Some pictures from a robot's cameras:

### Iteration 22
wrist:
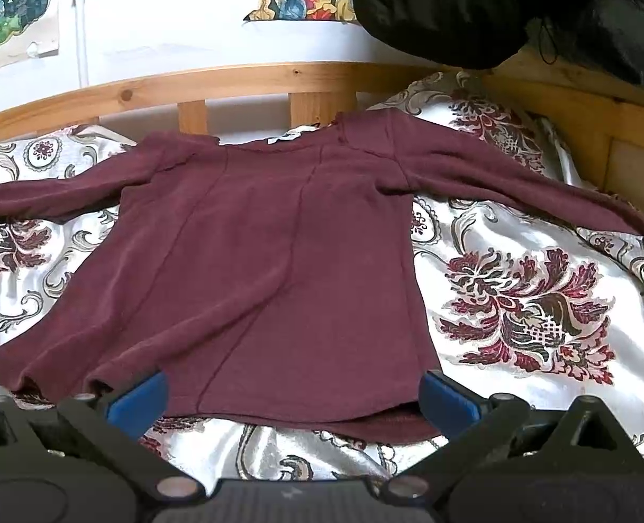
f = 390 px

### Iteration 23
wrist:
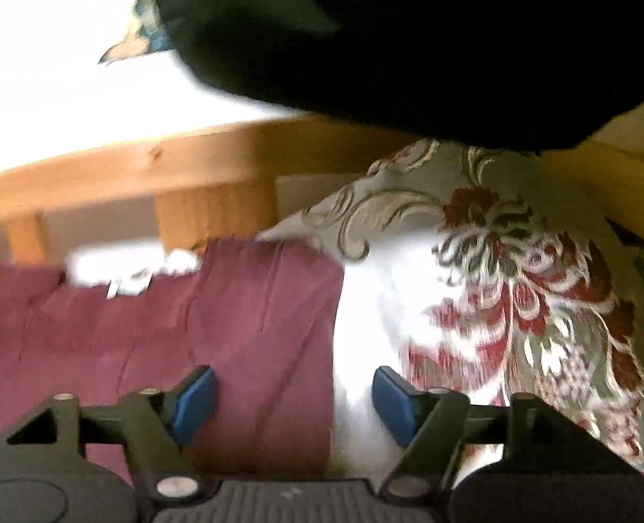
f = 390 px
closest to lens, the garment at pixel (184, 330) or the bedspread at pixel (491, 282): bedspread
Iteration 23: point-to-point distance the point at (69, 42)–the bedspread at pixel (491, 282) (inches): 18.1
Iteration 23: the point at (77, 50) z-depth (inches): 12.7
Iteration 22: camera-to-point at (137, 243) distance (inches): 14.9
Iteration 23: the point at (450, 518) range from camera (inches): 1.8
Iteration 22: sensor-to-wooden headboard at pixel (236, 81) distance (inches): 23.0
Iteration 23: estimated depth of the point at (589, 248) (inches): 7.0
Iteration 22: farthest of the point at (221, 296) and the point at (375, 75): point at (375, 75)
